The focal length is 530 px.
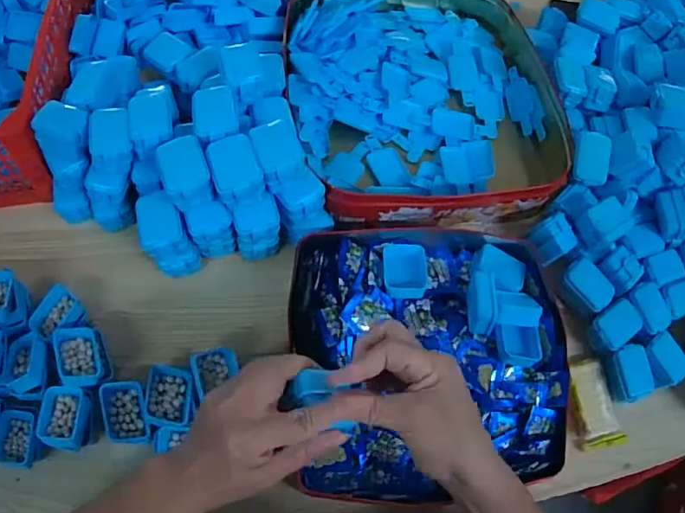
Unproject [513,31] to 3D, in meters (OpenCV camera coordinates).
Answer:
(0.239, -0.314, 0.669)

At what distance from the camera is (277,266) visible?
1.830 feet

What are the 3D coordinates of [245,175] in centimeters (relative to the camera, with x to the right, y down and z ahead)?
(-8.4, -6.9, 45.0)

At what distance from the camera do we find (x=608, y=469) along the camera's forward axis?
484 mm

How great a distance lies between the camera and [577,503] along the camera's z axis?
1.137 m

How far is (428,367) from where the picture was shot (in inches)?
13.38

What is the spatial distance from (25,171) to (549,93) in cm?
64.5

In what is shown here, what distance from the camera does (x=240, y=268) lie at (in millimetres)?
554

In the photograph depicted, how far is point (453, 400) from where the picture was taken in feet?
1.084

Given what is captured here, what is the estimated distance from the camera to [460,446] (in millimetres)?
326

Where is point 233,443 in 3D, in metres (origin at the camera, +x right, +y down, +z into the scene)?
(-0.066, 0.114, 0.306)

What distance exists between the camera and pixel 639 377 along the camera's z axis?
49.2 cm

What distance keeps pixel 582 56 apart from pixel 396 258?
1.314 ft

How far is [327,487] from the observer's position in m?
0.459

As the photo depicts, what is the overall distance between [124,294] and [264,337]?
0.160 meters
